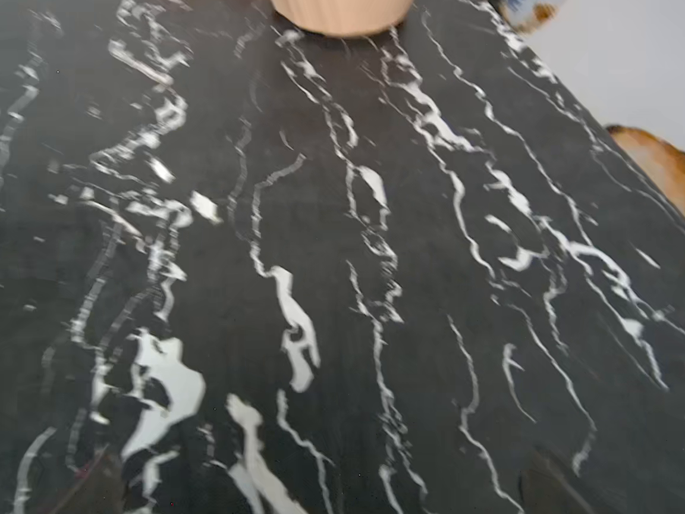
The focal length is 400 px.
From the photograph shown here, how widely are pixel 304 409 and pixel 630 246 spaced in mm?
172

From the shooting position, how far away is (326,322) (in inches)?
6.62

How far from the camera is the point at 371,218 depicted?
0.649 ft

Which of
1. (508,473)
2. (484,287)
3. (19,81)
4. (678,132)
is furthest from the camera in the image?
(678,132)

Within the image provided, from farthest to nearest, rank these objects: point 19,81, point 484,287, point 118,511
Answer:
point 19,81 > point 484,287 > point 118,511

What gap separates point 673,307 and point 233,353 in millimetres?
193

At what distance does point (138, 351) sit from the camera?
0.156m

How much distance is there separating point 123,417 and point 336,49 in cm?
23.9

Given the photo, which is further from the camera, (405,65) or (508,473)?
(405,65)

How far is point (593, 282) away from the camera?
0.188 m

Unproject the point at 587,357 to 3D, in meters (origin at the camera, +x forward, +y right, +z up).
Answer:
(0.169, 0.099, -0.038)

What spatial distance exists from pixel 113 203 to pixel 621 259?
24.6cm

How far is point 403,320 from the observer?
0.562 ft

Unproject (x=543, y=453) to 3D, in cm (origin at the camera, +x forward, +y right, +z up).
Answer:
(9.5, 4.5, -4.1)

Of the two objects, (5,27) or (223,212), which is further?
(5,27)

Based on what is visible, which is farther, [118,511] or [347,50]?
[347,50]

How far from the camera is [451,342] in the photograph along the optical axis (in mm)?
168

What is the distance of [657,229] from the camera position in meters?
0.208

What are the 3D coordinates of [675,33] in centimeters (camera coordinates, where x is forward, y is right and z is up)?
(25.6, 20.8, 13.2)

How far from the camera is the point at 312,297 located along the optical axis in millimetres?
173

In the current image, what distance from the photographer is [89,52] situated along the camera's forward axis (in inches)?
10.05

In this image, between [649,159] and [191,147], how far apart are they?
0.298m

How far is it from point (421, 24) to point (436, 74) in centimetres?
5.8
